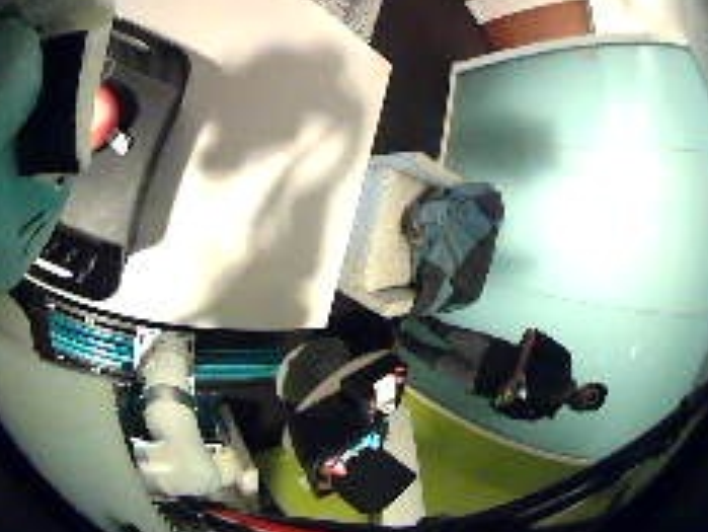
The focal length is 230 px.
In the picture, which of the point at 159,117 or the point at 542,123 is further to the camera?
the point at 542,123

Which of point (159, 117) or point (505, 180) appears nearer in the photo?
point (159, 117)

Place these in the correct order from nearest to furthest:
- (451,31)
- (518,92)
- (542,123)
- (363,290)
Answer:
(363,290)
(542,123)
(518,92)
(451,31)

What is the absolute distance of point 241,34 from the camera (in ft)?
0.878

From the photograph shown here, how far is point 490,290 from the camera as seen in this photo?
5.960ft

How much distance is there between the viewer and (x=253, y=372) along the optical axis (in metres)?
0.589

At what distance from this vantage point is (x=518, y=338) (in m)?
1.621

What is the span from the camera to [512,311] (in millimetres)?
1676

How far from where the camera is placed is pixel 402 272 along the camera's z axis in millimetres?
1347

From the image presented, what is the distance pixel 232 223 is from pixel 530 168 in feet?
7.163

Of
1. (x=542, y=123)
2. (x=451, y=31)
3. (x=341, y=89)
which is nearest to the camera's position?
(x=341, y=89)

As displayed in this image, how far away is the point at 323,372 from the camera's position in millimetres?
1791

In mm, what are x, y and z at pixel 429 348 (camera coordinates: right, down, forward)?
(593, 676, 1807)

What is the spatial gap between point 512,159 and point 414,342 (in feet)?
5.958

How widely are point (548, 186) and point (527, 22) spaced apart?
13.114 ft

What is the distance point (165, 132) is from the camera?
0.225 m

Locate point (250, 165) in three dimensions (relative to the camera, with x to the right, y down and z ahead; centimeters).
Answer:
(-20.7, -18.7, 39.3)

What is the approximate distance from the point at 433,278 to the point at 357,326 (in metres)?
0.875

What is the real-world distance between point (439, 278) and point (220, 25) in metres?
1.420

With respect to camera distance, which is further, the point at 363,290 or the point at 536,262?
the point at 536,262

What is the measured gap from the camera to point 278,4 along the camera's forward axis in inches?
10.63

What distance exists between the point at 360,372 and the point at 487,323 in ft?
4.001

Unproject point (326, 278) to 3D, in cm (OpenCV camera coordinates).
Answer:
(-7.0, 3.3, 59.8)
